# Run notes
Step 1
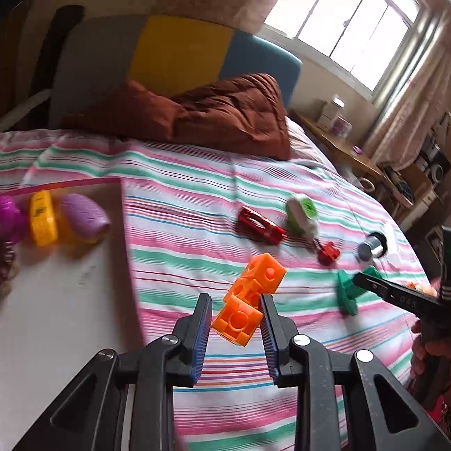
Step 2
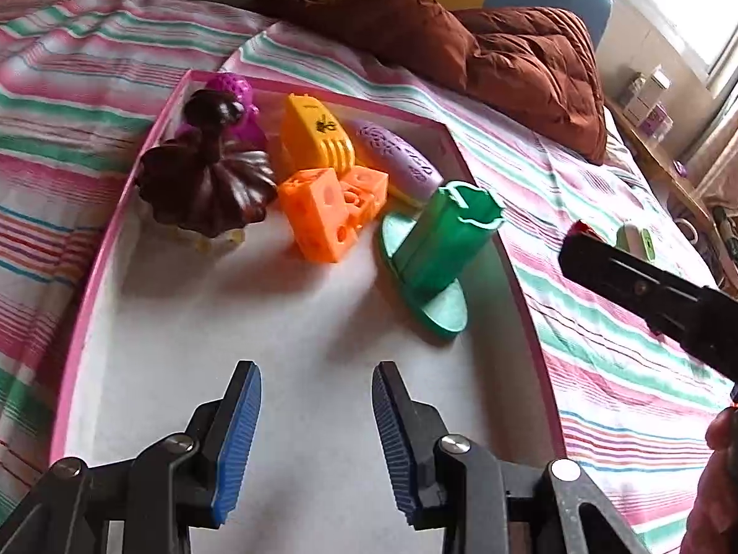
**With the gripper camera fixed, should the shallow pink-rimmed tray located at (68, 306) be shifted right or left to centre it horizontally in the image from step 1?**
right

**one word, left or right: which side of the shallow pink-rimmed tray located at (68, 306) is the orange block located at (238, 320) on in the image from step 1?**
right

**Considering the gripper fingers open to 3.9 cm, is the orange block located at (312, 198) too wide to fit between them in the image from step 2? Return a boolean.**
False

